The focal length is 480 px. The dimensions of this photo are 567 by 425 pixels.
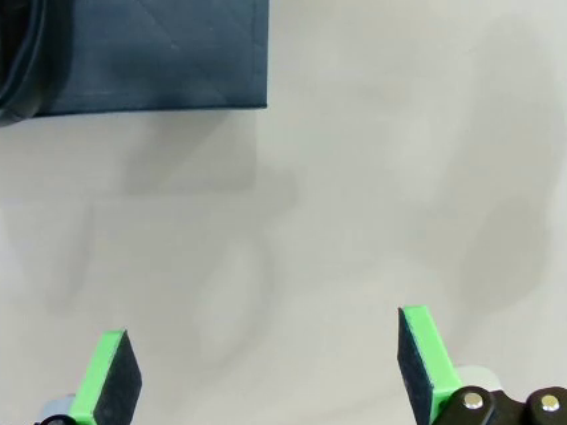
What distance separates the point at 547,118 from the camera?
450mm

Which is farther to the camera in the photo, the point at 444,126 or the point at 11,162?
the point at 444,126

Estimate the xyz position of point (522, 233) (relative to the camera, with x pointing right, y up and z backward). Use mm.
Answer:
(249, -23, -461)

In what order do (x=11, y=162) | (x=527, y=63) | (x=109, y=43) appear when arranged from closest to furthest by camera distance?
(x=109, y=43), (x=11, y=162), (x=527, y=63)

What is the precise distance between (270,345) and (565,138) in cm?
37.6

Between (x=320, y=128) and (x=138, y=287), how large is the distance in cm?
19.8

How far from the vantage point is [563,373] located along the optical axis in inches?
20.40

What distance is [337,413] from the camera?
0.441 metres

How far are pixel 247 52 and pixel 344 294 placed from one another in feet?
0.745

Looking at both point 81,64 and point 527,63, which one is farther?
point 527,63

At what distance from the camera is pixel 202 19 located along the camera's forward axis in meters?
0.283

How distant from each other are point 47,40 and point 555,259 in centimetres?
52.1

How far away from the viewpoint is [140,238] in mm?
370

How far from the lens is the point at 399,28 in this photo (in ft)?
1.295

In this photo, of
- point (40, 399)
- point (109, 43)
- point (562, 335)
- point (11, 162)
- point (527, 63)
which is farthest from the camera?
point (562, 335)

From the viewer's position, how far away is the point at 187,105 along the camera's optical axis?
0.302 meters

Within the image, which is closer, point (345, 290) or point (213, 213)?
point (213, 213)

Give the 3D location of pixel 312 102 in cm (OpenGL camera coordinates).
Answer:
(2.4, 8.9, -38.7)

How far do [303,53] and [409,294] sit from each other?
23.6 cm

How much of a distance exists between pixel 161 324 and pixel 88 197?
0.396ft

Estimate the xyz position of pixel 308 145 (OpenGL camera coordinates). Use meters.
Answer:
(0.021, 0.055, -0.391)

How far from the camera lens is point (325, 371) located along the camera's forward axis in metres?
0.429

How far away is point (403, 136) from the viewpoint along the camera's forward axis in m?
0.411
